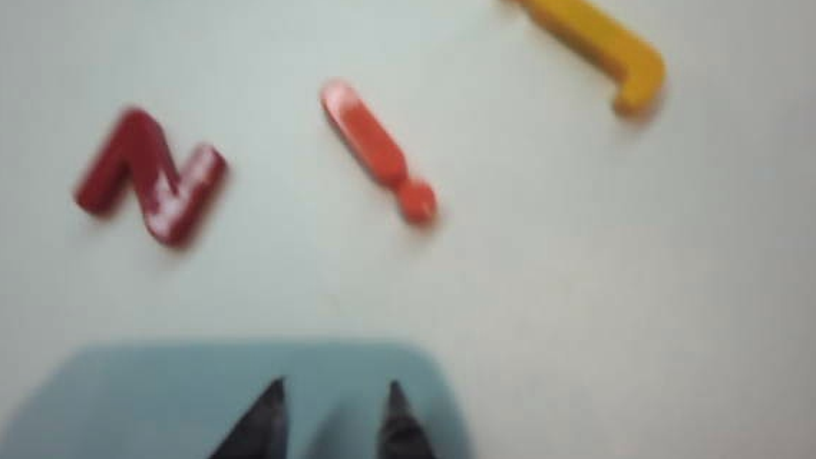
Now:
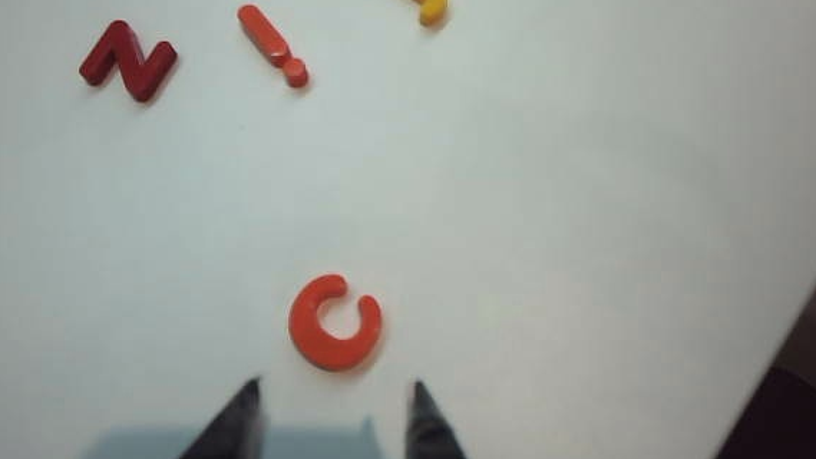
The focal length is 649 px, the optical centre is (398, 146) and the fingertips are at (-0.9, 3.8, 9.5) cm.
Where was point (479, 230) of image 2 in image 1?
out of view
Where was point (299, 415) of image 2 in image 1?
out of view
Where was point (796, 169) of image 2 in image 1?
out of view
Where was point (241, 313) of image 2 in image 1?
out of view
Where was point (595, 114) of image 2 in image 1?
out of view
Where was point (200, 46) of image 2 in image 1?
[261, 148]
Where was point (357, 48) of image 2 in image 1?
[514, 152]
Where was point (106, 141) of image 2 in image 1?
[117, 314]
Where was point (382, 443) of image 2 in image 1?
out of view
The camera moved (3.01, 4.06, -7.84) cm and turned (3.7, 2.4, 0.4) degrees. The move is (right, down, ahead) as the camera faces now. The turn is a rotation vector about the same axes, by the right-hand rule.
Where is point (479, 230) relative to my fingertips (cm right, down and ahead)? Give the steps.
Same point in image 1: out of view, so can't triangulate
Estimated depth ≈ 18.2 cm
Right of the camera = (x - centre x) · depth / focal length = (479 - 398) · 18.2 / 649 = 2.3 cm
Down from the camera = (y - centre y) · depth / focal length = (230 - 146) · 18.2 / 649 = 2.4 cm
From the fingertips = (right, down, depth) - fingertips = (2.3, 2.4, 18.2) - (-0.9, 3.8, 9.5) = (3.2, -1.4, 8.7) cm
Between the fingers? no
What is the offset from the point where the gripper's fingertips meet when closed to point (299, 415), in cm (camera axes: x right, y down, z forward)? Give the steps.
Same point in image 1: out of view, so can't triangulate
Estimated depth ≈ 16.5 cm
Right of the camera = (x - centre x) · depth / focal length = (299 - 398) · 16.5 / 649 = -2.5 cm
Down from the camera = (y - centre y) · depth / focal length = (415 - 146) · 16.5 / 649 = 6.8 cm
From the fingertips = (right, down, depth) - fingertips = (-2.5, 6.8, 16.5) - (-0.9, 3.8, 9.5) = (-1.6, 3.0, 7.0) cm
Between the fingers? no
